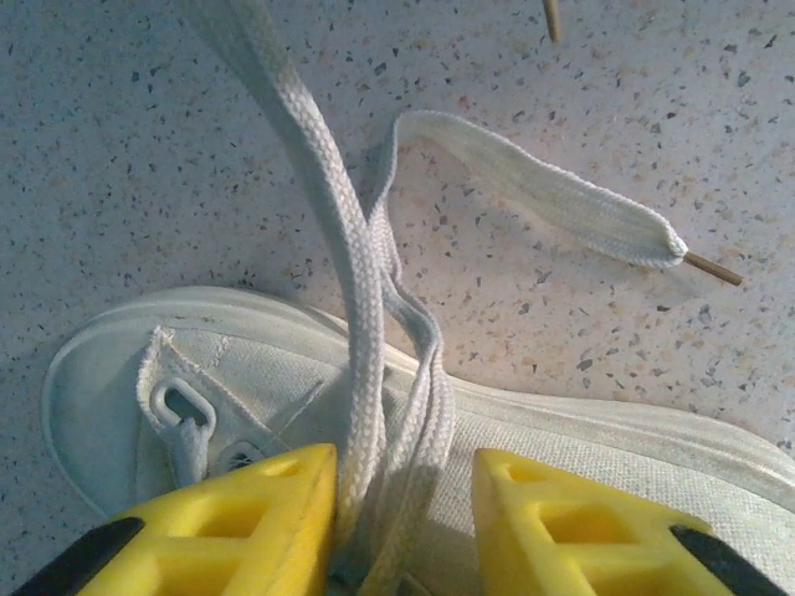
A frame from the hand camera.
On which side of the thin aglet at pixel x=691, y=260, left or right as the camera sees it, should a brace go so it doesn't tip when the gripper pulls it sideways?
[1] right
[2] left
2
Treating the image as a 2D array with row 0 at the bottom, is the thin aglet at pixel x=691, y=260 in a lower-numbered row than the shoe at pixel x=244, y=365?
[1] no
[2] yes
1
Going straight to the thin aglet at pixel x=691, y=260 from the shoe at pixel x=244, y=365, does the wrist move toward the image's right or left side?
[1] right
[2] left
1
